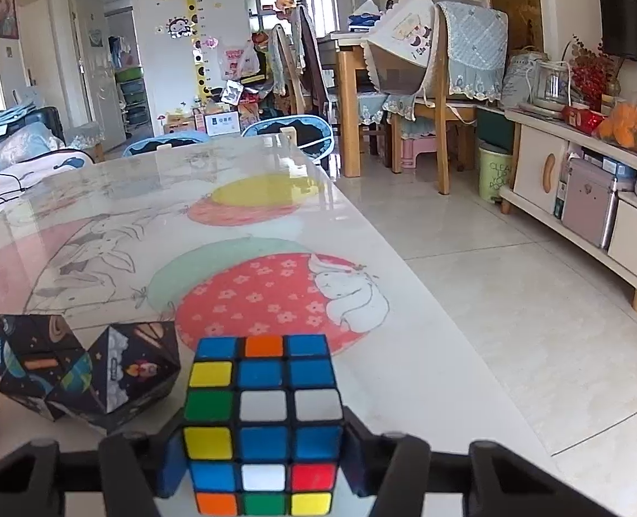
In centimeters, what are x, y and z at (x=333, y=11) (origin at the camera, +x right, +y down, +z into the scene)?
(26.9, -302.7, 446.4)

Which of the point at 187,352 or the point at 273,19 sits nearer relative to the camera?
the point at 187,352

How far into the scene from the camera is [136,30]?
10.499ft

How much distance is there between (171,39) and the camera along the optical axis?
10.887ft

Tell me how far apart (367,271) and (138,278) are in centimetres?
17.8

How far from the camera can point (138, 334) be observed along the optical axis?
0.512ft

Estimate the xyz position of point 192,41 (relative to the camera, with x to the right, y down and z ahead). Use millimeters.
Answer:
(-1072, -2050, 3368)

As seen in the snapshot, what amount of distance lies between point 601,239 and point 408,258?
614mm

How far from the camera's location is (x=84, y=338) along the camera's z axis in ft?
0.790

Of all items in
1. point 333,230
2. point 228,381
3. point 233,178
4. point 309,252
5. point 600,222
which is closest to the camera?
point 228,381

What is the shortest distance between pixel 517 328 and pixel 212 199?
795mm

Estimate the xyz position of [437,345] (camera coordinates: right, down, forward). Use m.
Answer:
(0.066, 0.046, 0.220)

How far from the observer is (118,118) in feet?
12.896

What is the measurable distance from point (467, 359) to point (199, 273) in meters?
0.204

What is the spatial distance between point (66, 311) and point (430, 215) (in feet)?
4.737

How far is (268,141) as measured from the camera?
79.8cm

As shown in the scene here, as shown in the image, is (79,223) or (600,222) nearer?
(79,223)

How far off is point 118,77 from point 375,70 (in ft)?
12.073

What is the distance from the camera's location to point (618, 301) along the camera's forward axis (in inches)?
39.50

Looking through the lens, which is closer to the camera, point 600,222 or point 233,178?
point 233,178

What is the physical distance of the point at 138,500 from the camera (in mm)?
57

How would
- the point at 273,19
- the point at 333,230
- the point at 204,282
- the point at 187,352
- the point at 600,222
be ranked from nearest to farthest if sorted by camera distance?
1. the point at 187,352
2. the point at 204,282
3. the point at 333,230
4. the point at 600,222
5. the point at 273,19

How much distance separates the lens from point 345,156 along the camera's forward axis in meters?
2.014
